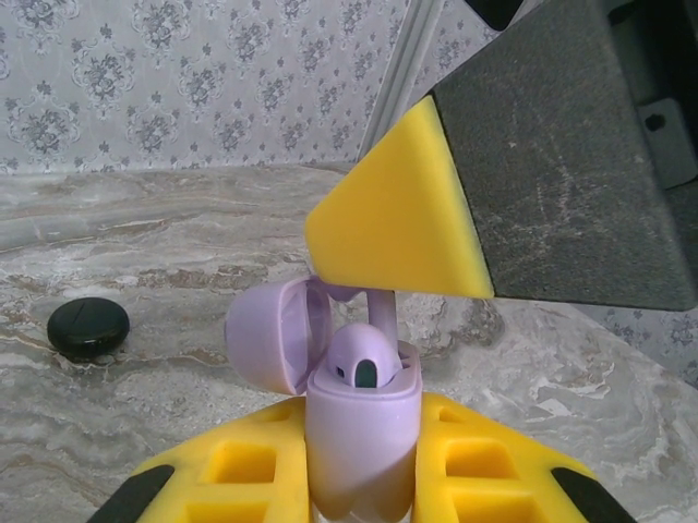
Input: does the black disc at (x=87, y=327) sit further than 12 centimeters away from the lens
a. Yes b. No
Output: a
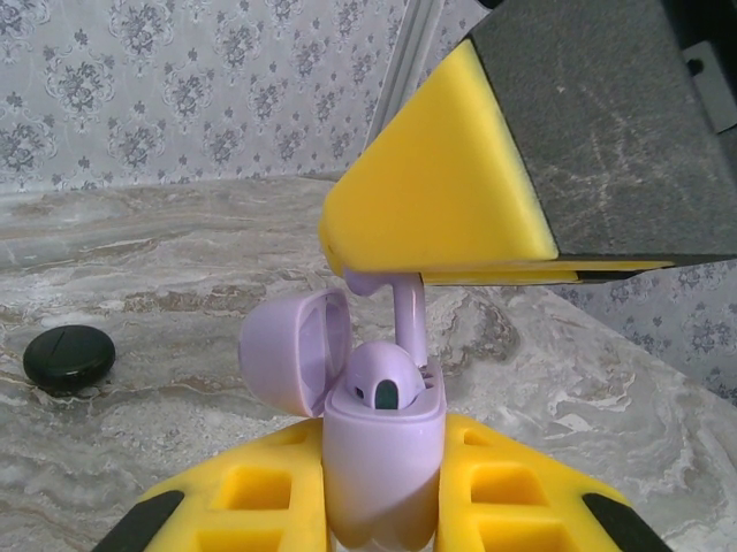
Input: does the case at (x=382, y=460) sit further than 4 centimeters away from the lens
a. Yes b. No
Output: a
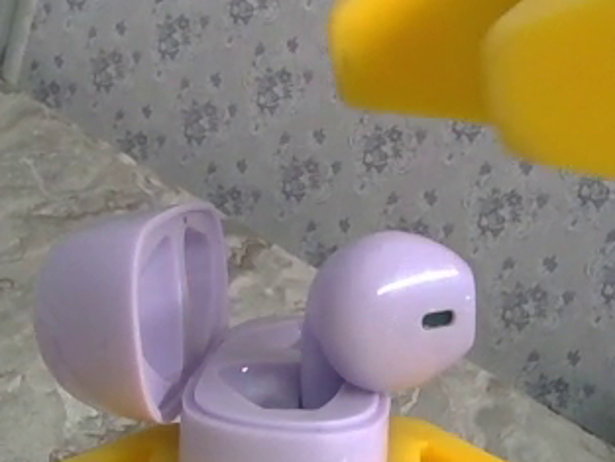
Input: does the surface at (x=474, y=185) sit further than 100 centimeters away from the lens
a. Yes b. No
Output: b
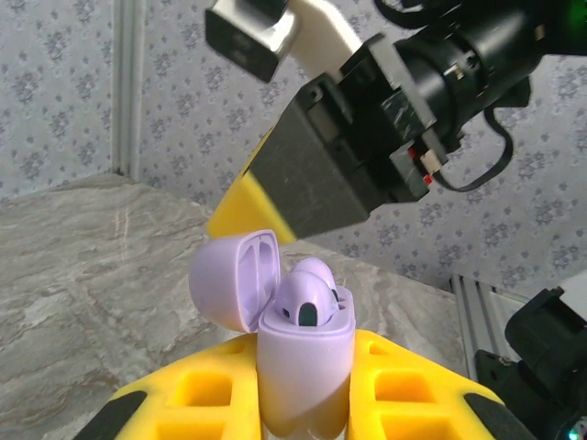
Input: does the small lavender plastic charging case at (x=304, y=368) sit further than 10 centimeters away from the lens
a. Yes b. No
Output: b
